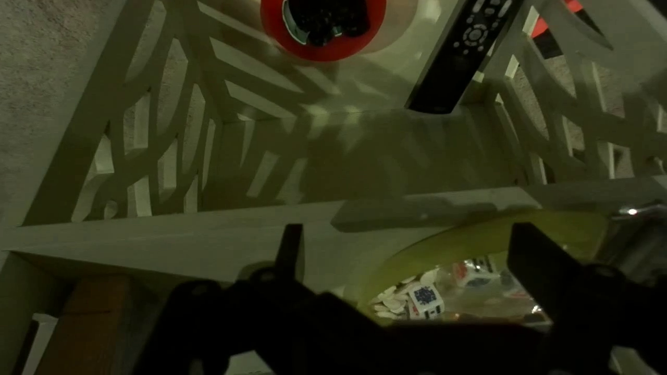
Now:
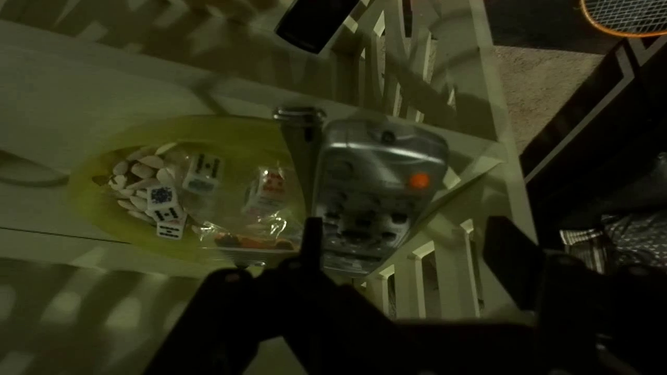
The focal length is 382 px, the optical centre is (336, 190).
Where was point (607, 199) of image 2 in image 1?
out of view
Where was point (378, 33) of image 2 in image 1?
[511, 75]
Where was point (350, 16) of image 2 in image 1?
[478, 72]
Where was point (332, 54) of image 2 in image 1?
[463, 109]
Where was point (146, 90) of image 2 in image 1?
[430, 221]
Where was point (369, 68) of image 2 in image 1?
[514, 111]
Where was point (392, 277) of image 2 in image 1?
hidden
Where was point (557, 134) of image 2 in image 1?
out of view
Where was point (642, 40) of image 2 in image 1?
out of view
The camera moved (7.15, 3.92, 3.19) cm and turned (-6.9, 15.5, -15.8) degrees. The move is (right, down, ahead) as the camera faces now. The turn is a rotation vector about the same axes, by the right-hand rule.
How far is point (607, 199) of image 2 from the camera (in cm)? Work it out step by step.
Same point in image 1: out of view, so can't triangulate
Estimated depth: about 113.5 cm
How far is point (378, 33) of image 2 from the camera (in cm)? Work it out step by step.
Same point in image 1: (511, 75)
Lens distortion: small
Without the rotation = (511, 75) rotated by (6.9, -15.5, 15.8) degrees = (431, 73)
Disparity in x = 431 - 378 = 53 px
Pixels from centre = 431 - 336 = 95 px
Depth = (focal length * move right - pixels from centre * move ahead) / disparity = (382 * 7.15 - 95 * 3.19) / 53 = (2731.3 - 303.05) / 53 = 2428.25 / 53 = 45.8 cm
